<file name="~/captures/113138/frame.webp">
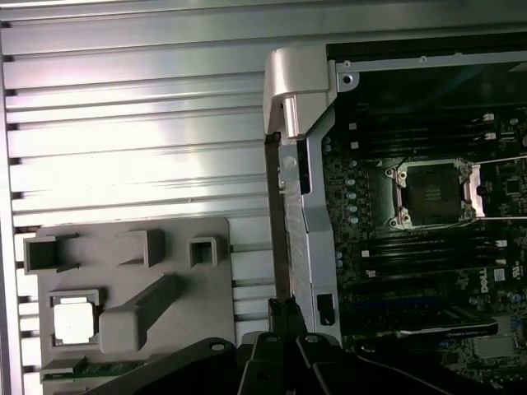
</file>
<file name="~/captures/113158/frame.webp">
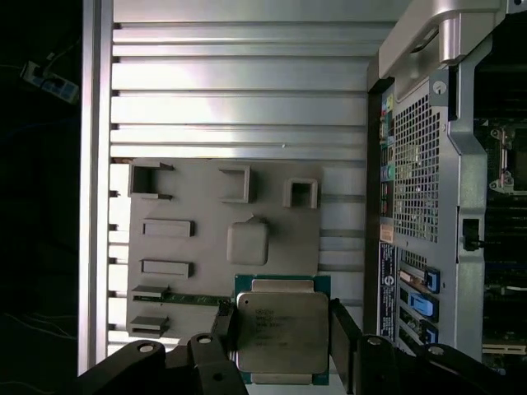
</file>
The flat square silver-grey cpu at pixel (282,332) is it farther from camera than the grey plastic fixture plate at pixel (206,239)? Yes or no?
No
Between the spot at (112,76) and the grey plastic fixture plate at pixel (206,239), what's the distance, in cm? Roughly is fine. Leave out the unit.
22
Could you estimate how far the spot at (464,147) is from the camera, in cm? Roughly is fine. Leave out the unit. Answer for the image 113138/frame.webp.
35
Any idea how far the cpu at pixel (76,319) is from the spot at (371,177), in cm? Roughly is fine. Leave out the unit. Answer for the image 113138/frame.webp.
35
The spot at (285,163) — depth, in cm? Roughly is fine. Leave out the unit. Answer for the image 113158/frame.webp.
37
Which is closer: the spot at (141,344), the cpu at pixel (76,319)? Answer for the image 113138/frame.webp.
spot at (141,344)
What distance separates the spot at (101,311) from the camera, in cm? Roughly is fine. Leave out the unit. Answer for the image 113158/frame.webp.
39
